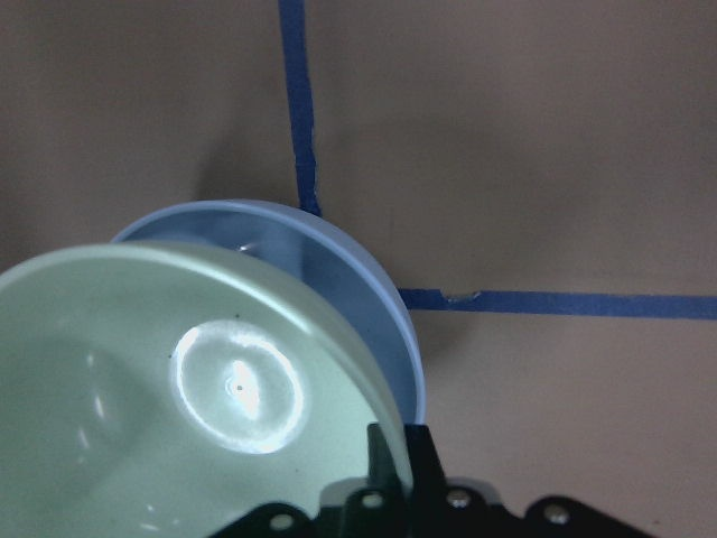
(1) the depth at the point at (110, 322)?
[A] 0.170 meters [B] 0.078 meters
Solution: [A] 0.170 meters
(2) If you measured from the camera, would the point at (612, 45) or the point at (78, 103) be closer?
[A] the point at (612, 45) [B] the point at (78, 103)
Solution: [A] the point at (612, 45)
(3) What is the distance between the camera and the point at (287, 114)?
[A] 0.098 meters [B] 0.207 meters
Solution: [B] 0.207 meters
(4) Which is nearest the camera out of the point at (90, 313) and the point at (224, 499)?
[A] the point at (224, 499) [B] the point at (90, 313)
Solution: [B] the point at (90, 313)
(5) the depth at the point at (204, 335)?
[A] 0.119 meters [B] 0.187 meters
Solution: [B] 0.187 meters
